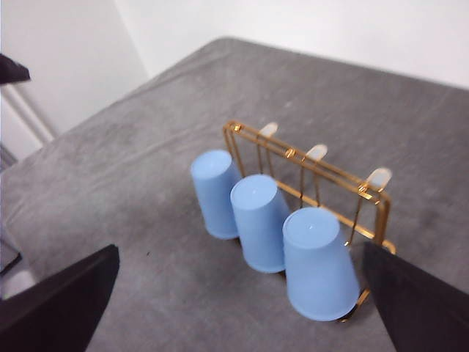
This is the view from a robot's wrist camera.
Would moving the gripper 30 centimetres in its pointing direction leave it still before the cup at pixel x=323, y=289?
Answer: No.
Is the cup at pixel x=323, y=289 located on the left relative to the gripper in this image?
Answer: No.
